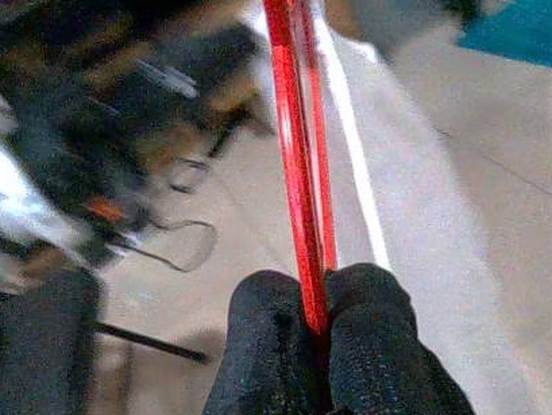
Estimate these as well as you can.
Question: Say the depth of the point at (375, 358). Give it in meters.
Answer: It's 0.068 m away.

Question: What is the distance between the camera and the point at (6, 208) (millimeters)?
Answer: 221 mm from the camera.

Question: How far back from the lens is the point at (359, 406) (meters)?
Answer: Roughly 0.062 m.

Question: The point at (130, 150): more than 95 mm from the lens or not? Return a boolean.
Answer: true

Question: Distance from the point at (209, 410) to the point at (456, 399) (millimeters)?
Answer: roughly 33 mm

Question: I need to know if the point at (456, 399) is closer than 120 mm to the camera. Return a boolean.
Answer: true

